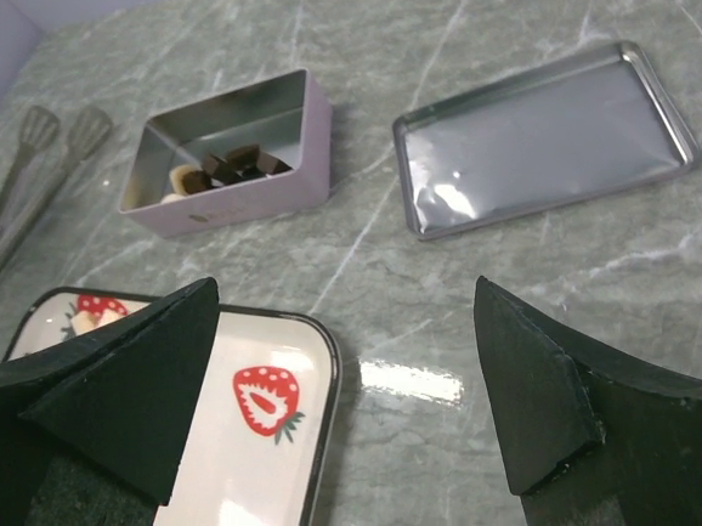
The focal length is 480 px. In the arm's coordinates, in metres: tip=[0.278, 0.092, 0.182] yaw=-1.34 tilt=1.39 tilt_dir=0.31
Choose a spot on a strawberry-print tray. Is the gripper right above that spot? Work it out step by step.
Strawberry-print tray: at (252, 459)
Spot straight below the gripper: (469, 391)
Error right in the image ≈ -0.150 m
Error up in the image ≈ -0.037 m
Image right, in the arm's axes = (cos(yaw), sin(yaw)) = (cos(-1.34), sin(-1.34)) = (0.229, -0.973)
Image up, in the arm's axes = (-sin(yaw), cos(yaw)) = (0.973, 0.229)
Move = error right * image right + error up * image up = -0.150 * (0.229, -0.973) + (-0.037) * (0.973, 0.229) = (-0.070, 0.137) m
New position = tip + move = (0.278, 0.092) + (-0.070, 0.137) = (0.208, 0.229) m
Distance to move = sqrt((-0.070)^2 + 0.137^2) = 0.154 m
Lined up (within 0.02 m)? 0.154 >= 0.02, so no
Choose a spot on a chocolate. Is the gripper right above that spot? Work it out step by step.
Chocolate: at (218, 168)
Spot straight below the gripper: (469, 391)
Error right in the image ≈ -0.203 m
Error up in the image ≈ 0.205 m
Image right, in the arm's axes = (cos(yaw), sin(yaw)) = (cos(-1.34), sin(-1.34)) = (0.229, -0.973)
Image up, in the arm's axes = (-sin(yaw), cos(yaw)) = (0.973, 0.229)
Move = error right * image right + error up * image up = -0.203 * (0.229, -0.973) + 0.205 * (0.973, 0.229) = (0.153, 0.244) m
New position = tip + move = (0.278, 0.092) + (0.153, 0.244) = (0.431, 0.336) m
Distance to move = sqrt(0.153^2 + 0.244^2) = 0.288 m
Lined up (within 0.02 m)? 0.288 >= 0.02, so no
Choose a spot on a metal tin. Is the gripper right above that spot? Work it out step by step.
Metal tin: at (282, 113)
Spot straight below the gripper: (469, 391)
Error right in the image ≈ -0.153 m
Error up in the image ≈ 0.270 m
Image right, in the arm's axes = (cos(yaw), sin(yaw)) = (cos(-1.34), sin(-1.34)) = (0.229, -0.973)
Image up, in the arm's axes = (-sin(yaw), cos(yaw)) = (0.973, 0.229)
Move = error right * image right + error up * image up = -0.153 * (0.229, -0.973) + 0.270 * (0.973, 0.229) = (0.228, 0.211) m
New position = tip + move = (0.278, 0.092) + (0.228, 0.211) = (0.506, 0.303) m
Distance to move = sqrt(0.228^2 + 0.211^2) = 0.311 m
Lined up (within 0.02 m)? 0.311 >= 0.02, so no
